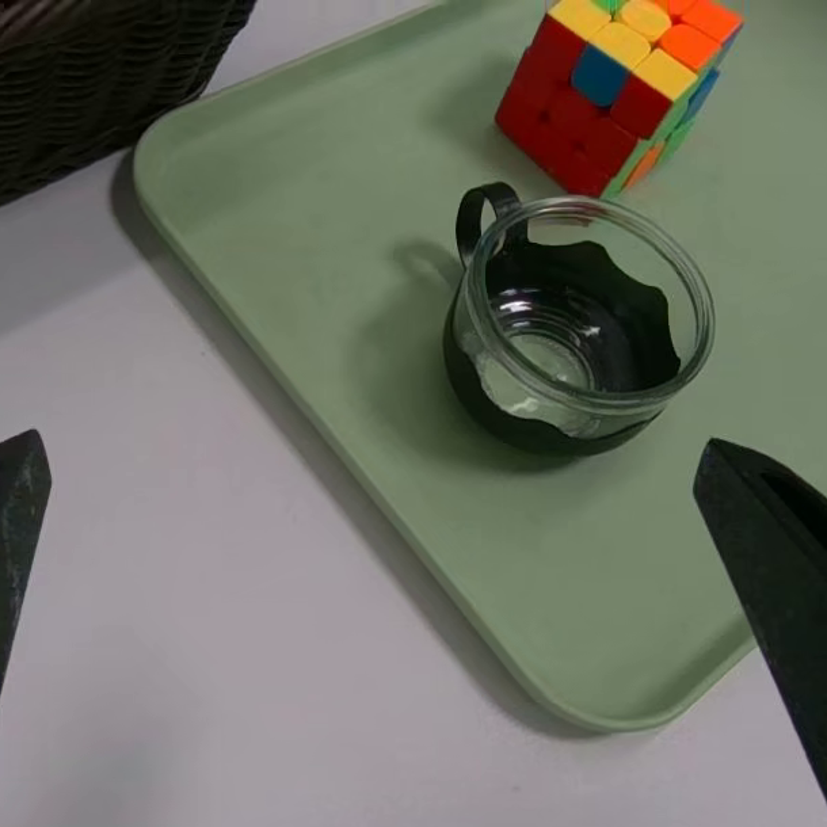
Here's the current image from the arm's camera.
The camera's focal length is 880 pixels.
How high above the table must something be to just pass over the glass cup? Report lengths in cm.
Its top is 5.2 centimeters up.
